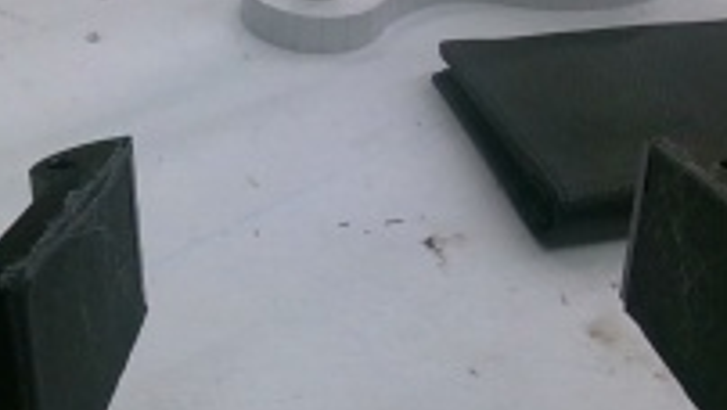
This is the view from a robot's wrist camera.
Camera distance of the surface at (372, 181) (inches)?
9.6

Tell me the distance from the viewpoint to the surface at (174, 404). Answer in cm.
17.5

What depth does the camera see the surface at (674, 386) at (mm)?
199

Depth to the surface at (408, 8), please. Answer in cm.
32.7

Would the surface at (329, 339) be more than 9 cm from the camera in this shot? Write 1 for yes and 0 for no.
1

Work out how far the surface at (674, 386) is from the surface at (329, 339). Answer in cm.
8.6

